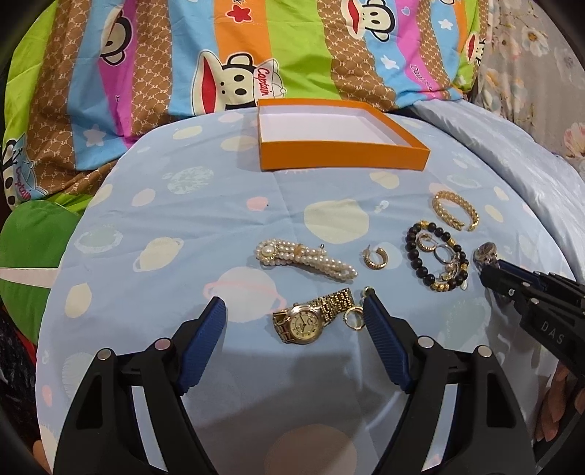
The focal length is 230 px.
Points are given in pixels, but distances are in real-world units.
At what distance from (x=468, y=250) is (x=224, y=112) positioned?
44.4cm

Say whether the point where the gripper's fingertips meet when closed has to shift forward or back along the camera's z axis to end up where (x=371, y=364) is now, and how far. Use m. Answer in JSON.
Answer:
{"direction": "back", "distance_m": 0.024}

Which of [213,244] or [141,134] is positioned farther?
[141,134]

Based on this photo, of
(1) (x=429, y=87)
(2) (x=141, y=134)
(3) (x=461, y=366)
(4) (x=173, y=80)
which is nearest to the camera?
(3) (x=461, y=366)

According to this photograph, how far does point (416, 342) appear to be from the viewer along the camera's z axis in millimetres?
68

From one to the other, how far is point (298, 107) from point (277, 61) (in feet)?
0.63

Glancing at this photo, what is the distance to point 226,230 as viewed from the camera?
0.17 metres

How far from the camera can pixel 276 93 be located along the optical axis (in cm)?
43.8

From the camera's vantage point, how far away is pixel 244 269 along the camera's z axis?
0.485 feet

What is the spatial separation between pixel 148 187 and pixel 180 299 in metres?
0.15

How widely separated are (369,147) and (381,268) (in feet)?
0.45

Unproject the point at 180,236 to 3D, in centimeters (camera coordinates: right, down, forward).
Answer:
(-9.0, -0.1, 16.5)

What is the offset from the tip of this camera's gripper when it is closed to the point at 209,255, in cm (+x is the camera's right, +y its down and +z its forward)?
(-5.9, -2.2, 2.4)

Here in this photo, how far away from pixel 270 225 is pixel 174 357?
125mm

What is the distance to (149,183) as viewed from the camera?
21.6 cm

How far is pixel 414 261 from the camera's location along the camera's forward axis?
0.15 meters

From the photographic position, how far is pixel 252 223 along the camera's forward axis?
0.18 meters

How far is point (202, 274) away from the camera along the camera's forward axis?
0.469 feet

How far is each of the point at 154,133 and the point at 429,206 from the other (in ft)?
1.49

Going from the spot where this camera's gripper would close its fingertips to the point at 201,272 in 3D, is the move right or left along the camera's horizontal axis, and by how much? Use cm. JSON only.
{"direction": "left", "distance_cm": 6.2}

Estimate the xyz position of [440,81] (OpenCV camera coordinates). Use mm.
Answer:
(512, -543, 507)

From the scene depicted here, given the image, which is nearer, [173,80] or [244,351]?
[244,351]

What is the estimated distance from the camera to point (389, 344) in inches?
2.95

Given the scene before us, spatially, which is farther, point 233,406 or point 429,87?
point 429,87

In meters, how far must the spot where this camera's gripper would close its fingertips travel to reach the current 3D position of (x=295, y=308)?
0.01

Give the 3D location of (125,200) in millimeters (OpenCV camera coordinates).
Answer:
(-184, -42, 196)

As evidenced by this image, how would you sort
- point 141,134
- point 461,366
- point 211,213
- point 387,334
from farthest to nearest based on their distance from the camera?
point 141,134
point 211,213
point 387,334
point 461,366
